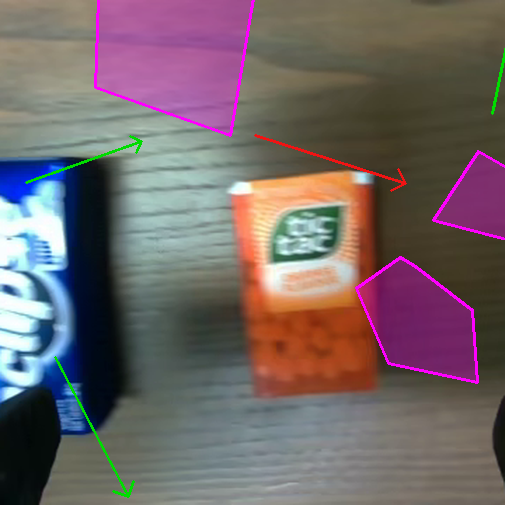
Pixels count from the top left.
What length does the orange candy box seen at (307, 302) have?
It comes to about 0.064 meters.
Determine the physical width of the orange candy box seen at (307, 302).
My estimate is 0.038 meters.
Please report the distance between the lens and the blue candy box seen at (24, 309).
The camera is 0.120 meters from the blue candy box seen at (24, 309).
